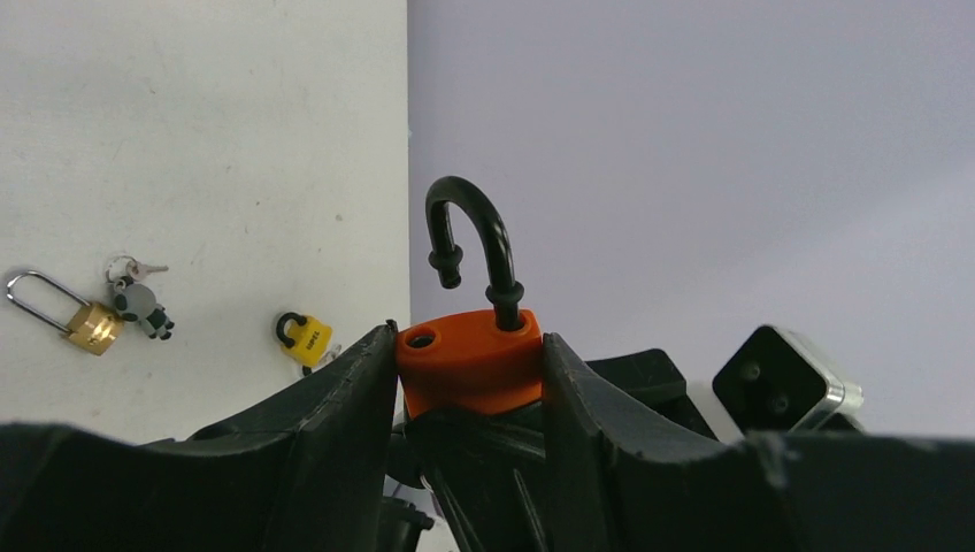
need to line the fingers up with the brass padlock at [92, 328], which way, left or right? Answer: Left.
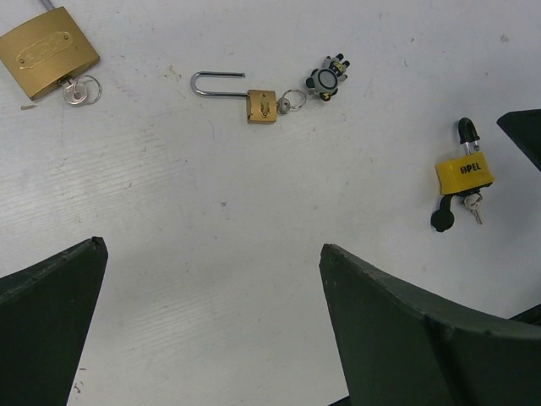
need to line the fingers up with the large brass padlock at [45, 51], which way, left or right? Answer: Left.
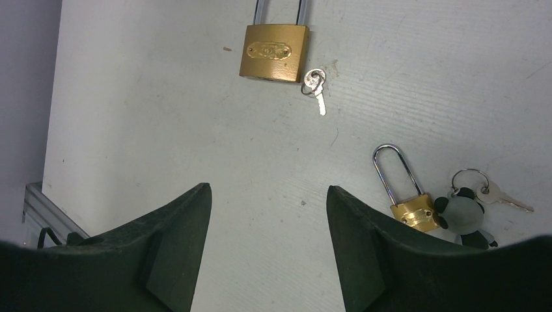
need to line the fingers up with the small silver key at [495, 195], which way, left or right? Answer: Right.
